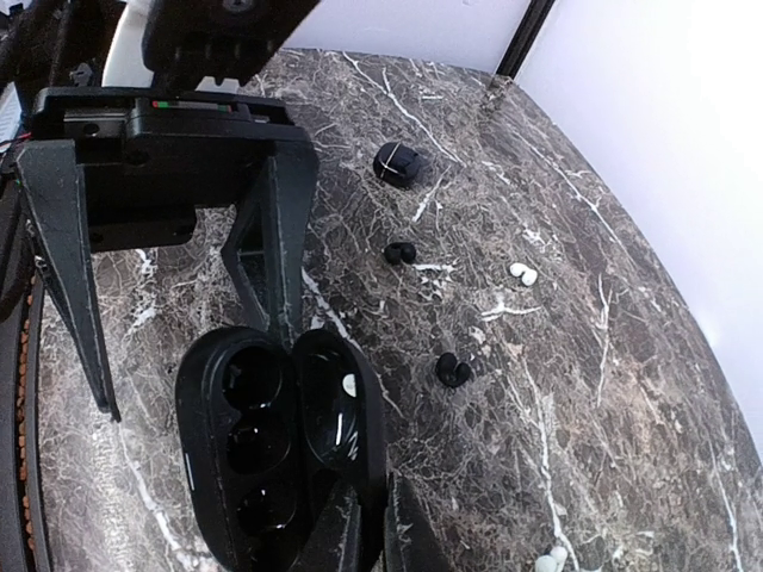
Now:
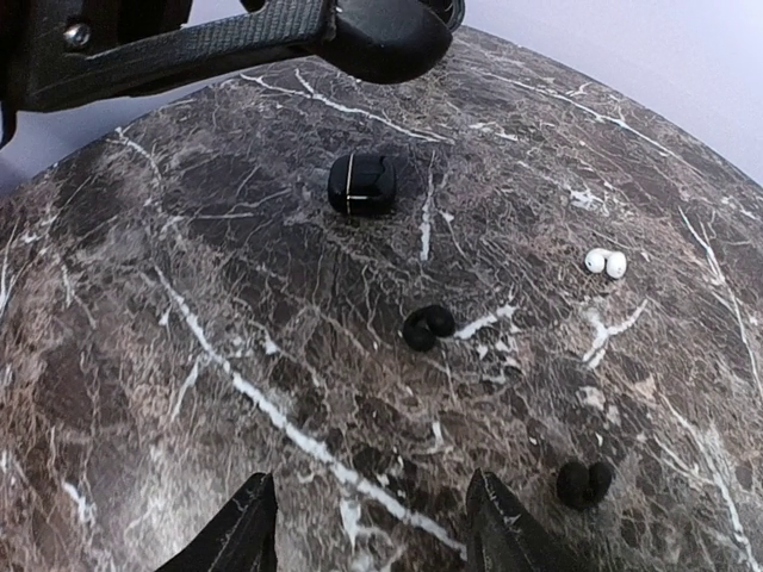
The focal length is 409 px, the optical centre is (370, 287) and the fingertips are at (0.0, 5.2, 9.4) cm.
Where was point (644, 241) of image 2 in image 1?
[559, 278]
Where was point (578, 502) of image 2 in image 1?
[444, 378]
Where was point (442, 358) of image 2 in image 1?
[400, 272]
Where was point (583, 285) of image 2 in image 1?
[502, 279]
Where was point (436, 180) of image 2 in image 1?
[443, 183]
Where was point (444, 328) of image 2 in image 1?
[409, 256]
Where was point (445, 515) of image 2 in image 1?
[368, 347]
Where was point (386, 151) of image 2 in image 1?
[420, 152]
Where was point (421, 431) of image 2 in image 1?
[372, 301]
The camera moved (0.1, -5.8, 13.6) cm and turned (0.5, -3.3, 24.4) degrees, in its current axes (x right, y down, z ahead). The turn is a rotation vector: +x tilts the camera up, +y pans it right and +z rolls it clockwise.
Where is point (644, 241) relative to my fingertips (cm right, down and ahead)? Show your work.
In image 1: (559, 278)
Lens distortion: too large to triangulate
Estimated depth ≈ 24.5 cm
Right of the camera ≈ 19.5 cm
Down from the camera ≈ -3.3 cm
Offset = (right, down, depth) - fingertips = (19.5, -3.3, 24.5) - (0.0, 5.2, 9.4) = (19.5, -8.5, 15.1) cm
If I closed now, would that point be between the fingertips? no
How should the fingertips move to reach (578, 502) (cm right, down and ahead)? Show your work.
In image 1: (444, 378)
Lens distortion: too large to triangulate
Estimated depth ≈ 14.6 cm
Right of the camera ≈ 9.1 cm
Down from the camera ≈ 9.4 cm
Offset = (right, down, depth) - fingertips = (9.1, 9.4, 14.6) - (0.0, 5.2, 9.4) = (9.1, 4.2, 5.2) cm
If I closed now, would that point be between the fingertips? no
